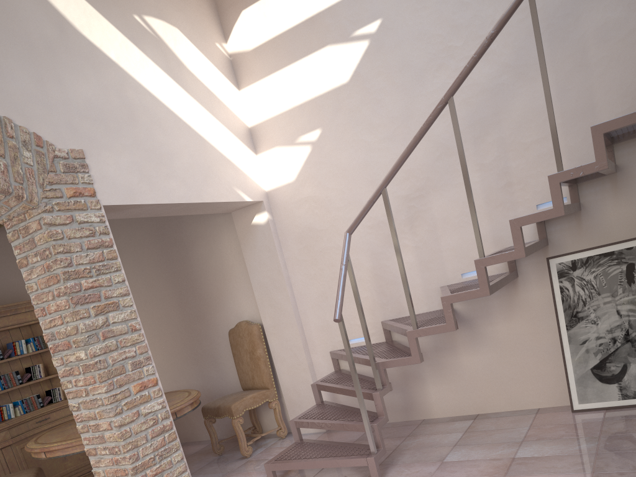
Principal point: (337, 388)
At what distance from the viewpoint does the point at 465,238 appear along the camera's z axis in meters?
4.44

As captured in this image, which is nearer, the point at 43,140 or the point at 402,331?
the point at 43,140

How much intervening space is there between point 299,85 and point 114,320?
263cm

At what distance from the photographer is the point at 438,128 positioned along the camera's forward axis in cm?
429

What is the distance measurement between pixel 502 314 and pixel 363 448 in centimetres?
158

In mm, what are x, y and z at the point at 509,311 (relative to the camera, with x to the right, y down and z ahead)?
(1364, -612, 4451)

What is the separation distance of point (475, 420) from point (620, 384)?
1.13m

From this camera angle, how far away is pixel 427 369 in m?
4.93

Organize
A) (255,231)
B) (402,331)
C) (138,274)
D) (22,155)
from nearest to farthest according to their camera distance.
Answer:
(22,155), (402,331), (255,231), (138,274)

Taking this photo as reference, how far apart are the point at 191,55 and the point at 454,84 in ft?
7.76

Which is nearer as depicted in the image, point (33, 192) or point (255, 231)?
point (33, 192)

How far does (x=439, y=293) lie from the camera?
467 centimetres

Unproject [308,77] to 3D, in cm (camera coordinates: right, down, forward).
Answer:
(-23, -257, 465)

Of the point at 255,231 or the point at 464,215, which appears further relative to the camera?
the point at 255,231

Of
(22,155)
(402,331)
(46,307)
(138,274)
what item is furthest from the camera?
(138,274)

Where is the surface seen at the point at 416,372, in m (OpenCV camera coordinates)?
(0.70, -0.15, 4.98)

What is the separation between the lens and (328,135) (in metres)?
4.71

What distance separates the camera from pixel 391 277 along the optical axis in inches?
190

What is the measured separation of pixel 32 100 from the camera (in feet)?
10.7

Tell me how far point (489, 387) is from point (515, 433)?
2.19ft

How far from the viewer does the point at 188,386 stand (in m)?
6.35

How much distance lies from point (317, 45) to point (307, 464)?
335 centimetres

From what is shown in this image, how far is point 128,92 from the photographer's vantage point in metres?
3.89
